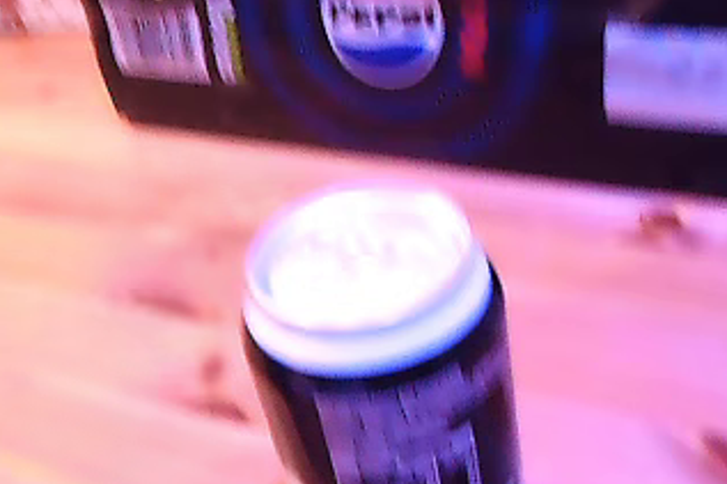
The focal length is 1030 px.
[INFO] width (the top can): 5.7 cm.
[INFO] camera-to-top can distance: 23.5 cm.
